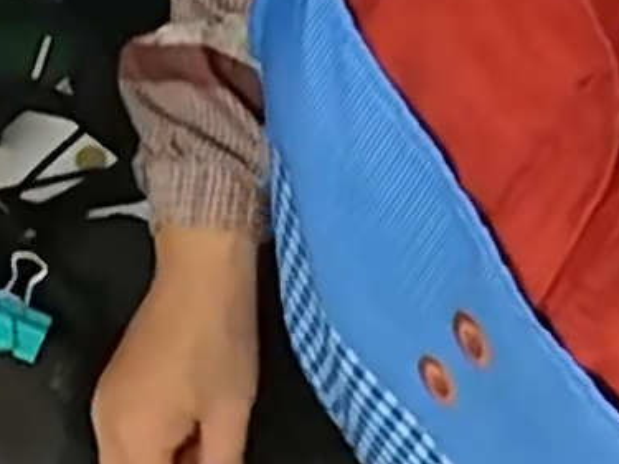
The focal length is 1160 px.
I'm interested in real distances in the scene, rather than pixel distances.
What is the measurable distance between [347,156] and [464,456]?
10.7 centimetres

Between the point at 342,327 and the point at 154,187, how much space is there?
14.4 cm

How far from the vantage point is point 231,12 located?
481mm

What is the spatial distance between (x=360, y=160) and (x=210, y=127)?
6.21 inches

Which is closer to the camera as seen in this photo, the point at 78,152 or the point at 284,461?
the point at 284,461

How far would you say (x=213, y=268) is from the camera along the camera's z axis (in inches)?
19.31

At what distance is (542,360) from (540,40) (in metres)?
0.09

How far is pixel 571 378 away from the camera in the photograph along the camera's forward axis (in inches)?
12.04

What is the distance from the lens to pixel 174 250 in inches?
19.71

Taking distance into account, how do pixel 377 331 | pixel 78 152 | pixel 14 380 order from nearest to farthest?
pixel 377 331
pixel 14 380
pixel 78 152

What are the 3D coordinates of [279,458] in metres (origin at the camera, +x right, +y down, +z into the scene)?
(-0.014, 0.107, 0.551)

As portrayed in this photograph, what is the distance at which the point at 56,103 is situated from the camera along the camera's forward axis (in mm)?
754

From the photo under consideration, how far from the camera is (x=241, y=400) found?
0.49 m

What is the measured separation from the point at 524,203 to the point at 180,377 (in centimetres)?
22.1

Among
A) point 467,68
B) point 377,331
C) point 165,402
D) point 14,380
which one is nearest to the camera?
point 467,68

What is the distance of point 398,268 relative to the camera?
356 mm

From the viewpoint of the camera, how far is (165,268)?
505 millimetres

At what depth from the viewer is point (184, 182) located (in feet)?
1.60

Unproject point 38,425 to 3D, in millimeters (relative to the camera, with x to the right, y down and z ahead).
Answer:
(-127, 91, 539)

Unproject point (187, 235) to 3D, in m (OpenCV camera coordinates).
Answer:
(-0.052, 0.001, 0.494)

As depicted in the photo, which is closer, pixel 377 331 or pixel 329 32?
pixel 329 32

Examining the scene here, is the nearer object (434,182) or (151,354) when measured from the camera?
(434,182)

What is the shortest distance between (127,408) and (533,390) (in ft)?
0.68
